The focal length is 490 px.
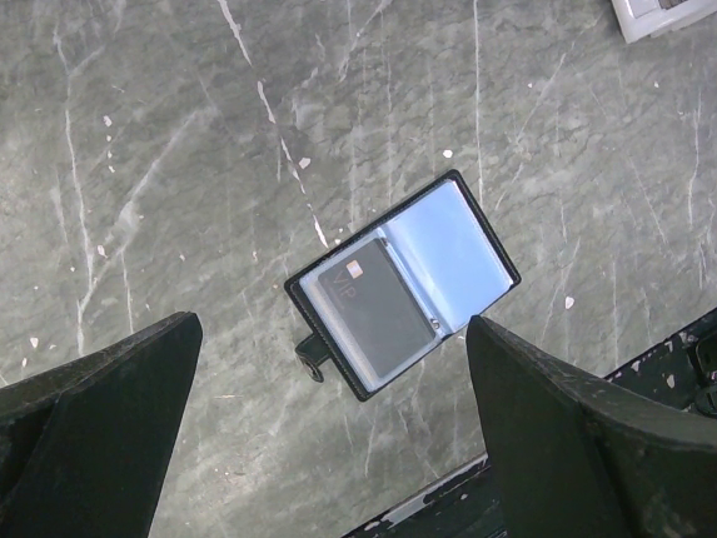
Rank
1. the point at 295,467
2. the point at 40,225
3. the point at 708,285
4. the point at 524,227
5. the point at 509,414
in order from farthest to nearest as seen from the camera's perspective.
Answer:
the point at 708,285
the point at 524,227
the point at 295,467
the point at 40,225
the point at 509,414

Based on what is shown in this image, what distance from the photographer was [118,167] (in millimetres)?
309

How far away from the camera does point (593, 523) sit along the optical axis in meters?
0.072

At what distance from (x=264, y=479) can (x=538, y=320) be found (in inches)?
9.55

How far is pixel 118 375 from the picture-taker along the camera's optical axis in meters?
0.099

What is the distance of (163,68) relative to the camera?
318mm

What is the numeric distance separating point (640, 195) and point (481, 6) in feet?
0.700

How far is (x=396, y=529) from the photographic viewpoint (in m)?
0.359

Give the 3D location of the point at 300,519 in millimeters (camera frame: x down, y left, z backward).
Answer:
(175, 40, -340)

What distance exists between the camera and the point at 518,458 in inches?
4.10

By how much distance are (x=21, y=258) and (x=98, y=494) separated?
259mm

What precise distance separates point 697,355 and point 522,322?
178 mm

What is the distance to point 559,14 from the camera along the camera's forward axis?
0.411 meters

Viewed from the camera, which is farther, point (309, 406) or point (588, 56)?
point (588, 56)

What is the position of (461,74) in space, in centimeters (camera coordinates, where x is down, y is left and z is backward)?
(-15.2, -8.0, -38.2)

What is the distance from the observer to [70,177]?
30.1 cm

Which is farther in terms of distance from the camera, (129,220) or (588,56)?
(588,56)

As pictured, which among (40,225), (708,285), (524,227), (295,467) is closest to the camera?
(40,225)

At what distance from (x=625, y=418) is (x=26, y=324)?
1.071 ft

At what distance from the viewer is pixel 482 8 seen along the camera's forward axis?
0.389 metres

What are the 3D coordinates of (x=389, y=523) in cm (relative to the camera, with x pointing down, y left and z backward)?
(18.6, -2.3, -35.8)

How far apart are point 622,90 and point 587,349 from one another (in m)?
0.229

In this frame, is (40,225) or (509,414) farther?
(40,225)
